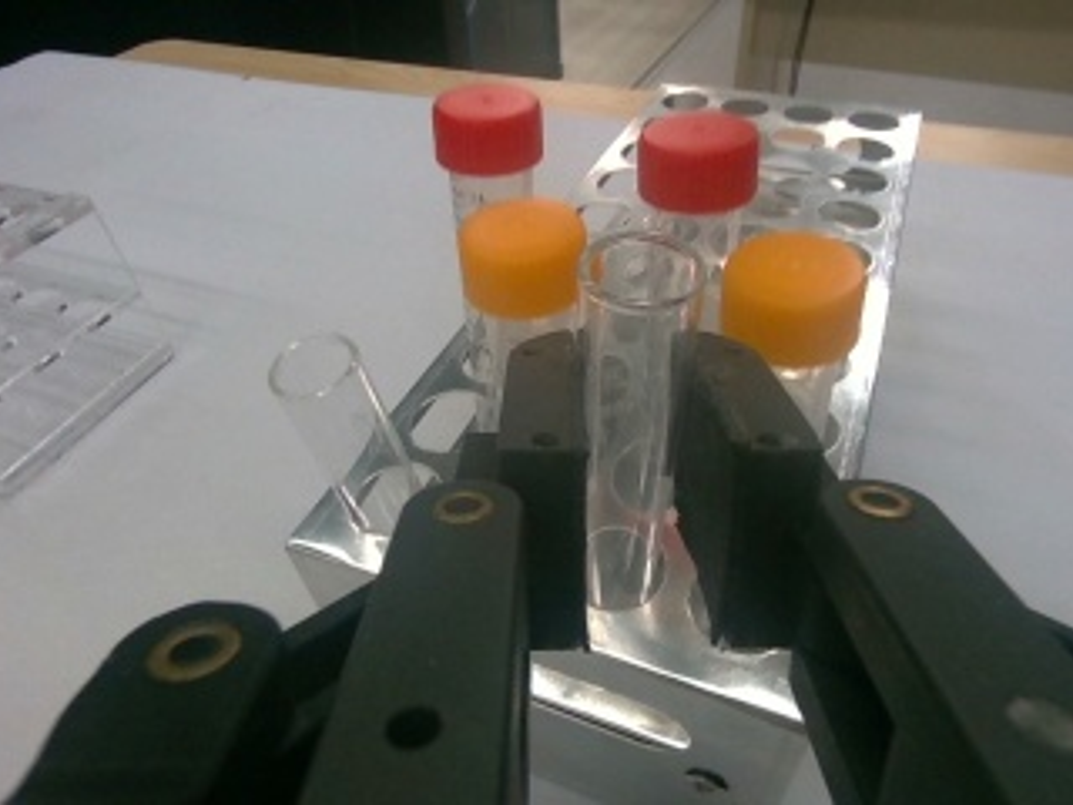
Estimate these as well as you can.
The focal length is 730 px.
the red cap seen at 484,112 z distance from camera ... 13.5 centimeters
breadth of the red cap seen at 484,112 ... 2.0 centimeters
object width the orange cap seen at 796,276 ... 2.0 centimeters
the orange cap seen at 796,276 camera range ... 10.4 centimeters
